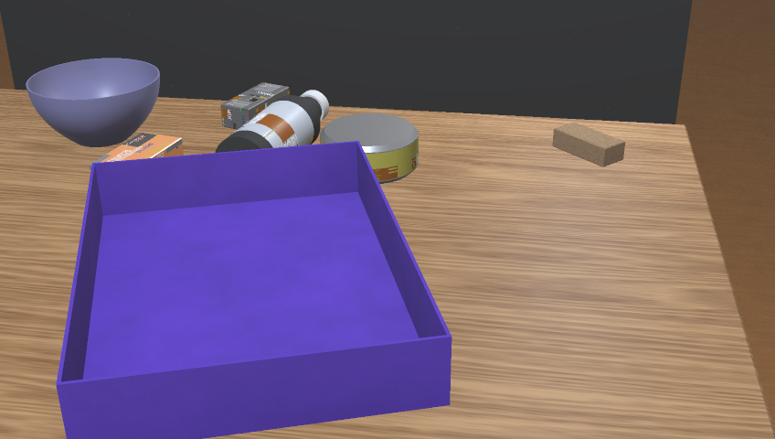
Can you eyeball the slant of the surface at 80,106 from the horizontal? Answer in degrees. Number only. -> 84
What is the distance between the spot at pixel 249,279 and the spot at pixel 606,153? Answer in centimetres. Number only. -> 34
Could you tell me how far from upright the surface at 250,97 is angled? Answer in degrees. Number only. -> 90
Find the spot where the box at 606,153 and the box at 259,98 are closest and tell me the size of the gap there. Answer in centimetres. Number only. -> 27
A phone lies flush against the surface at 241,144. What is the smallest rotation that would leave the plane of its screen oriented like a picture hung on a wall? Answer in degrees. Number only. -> 0
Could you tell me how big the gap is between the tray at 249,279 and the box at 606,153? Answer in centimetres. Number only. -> 20
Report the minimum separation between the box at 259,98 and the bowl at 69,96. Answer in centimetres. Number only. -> 6
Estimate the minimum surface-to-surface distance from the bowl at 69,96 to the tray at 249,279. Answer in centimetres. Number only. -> 11
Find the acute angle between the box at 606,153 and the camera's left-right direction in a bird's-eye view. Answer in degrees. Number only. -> 52
